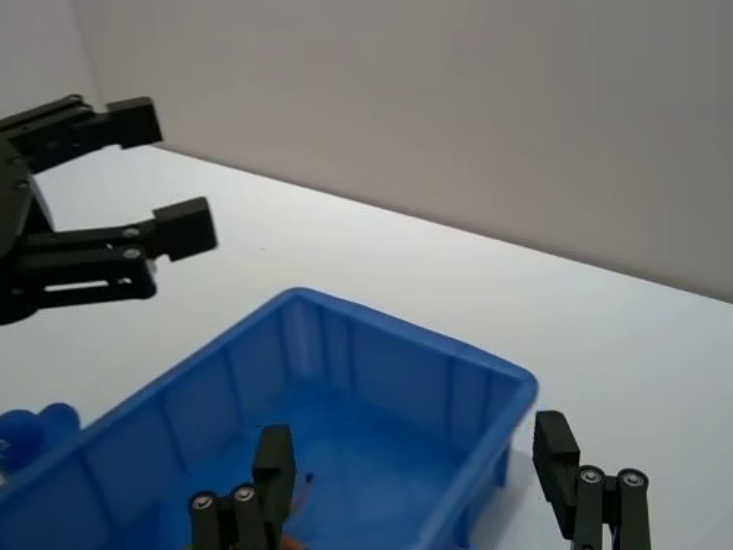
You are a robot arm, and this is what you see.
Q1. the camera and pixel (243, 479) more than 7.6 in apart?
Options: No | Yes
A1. Yes

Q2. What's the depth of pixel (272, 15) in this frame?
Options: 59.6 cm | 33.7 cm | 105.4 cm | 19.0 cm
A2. 59.6 cm

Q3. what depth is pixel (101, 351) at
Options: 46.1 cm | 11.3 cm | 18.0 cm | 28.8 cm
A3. 46.1 cm

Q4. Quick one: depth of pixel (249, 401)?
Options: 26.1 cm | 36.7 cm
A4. 36.7 cm

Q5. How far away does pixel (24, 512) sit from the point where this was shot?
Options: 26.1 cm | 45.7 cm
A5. 26.1 cm

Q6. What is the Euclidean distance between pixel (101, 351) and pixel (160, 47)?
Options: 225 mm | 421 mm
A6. 421 mm

